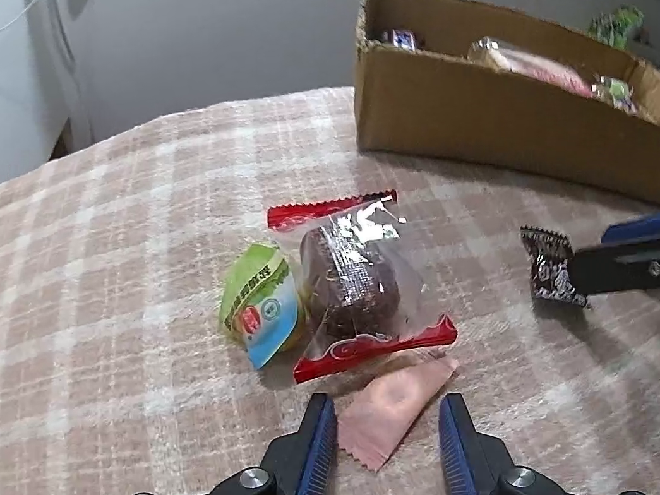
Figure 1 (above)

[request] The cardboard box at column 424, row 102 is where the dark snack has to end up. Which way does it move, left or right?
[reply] left
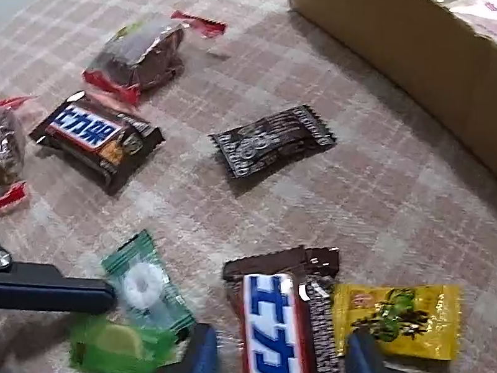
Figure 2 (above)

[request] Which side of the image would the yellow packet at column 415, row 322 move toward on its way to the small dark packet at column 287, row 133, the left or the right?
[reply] left
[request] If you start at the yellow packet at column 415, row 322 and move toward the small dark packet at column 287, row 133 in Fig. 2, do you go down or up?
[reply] up
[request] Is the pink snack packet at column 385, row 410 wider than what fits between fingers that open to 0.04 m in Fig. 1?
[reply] No.
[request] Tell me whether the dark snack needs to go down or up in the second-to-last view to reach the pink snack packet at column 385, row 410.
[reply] down
